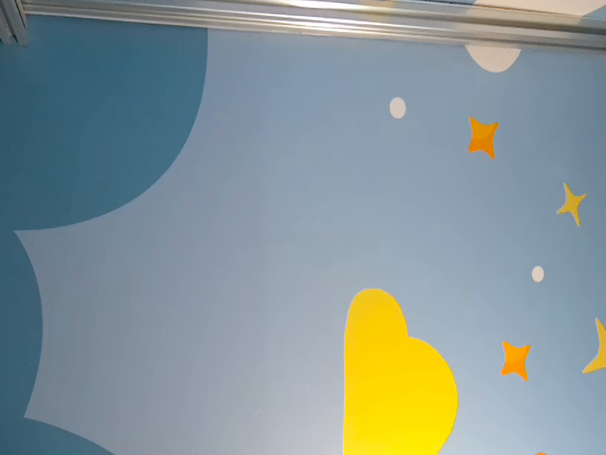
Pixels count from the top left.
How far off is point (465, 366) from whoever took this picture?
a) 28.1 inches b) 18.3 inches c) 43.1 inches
a
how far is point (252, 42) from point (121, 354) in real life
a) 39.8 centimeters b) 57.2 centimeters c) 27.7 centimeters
a
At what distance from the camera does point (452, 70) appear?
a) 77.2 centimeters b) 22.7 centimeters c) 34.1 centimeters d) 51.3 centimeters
a
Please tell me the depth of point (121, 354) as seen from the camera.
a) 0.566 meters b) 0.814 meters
a
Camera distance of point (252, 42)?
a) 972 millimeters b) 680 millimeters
b
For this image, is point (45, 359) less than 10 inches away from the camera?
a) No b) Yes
a
